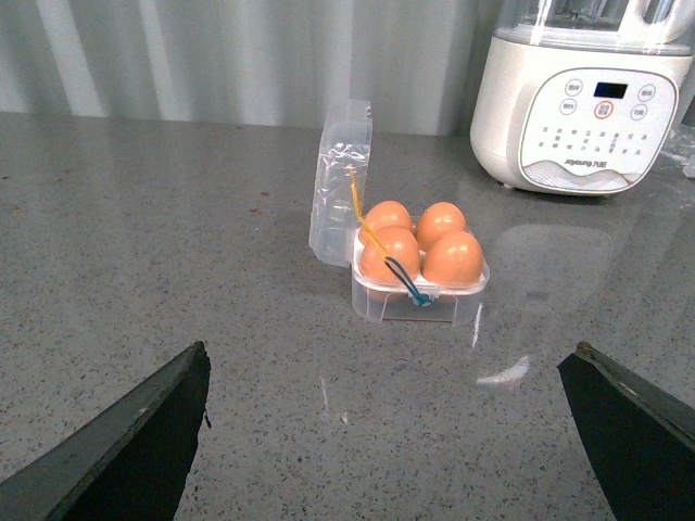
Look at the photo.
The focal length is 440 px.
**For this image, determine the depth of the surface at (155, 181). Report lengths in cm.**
roughly 51.9 centimeters

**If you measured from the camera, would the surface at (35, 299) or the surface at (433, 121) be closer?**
the surface at (35, 299)

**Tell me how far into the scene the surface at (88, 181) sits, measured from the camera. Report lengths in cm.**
roughly 51.0 centimeters

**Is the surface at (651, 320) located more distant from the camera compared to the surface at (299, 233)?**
nope

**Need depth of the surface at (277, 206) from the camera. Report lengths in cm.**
roughly 47.5 centimeters

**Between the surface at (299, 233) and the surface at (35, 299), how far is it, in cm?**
roughly 22.0 centimeters

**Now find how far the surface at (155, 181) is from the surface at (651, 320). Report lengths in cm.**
roughly 52.2 centimeters

